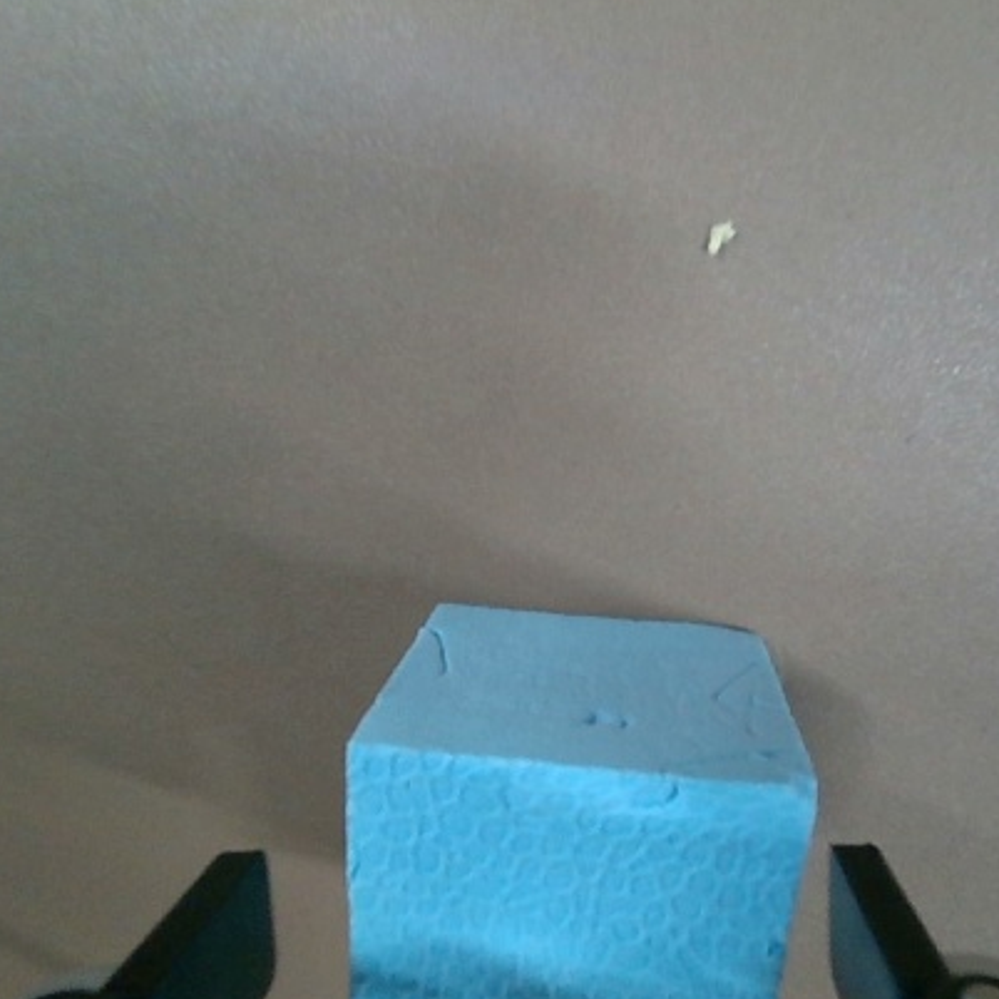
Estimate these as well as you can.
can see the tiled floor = no
small pale crumb in view = yes
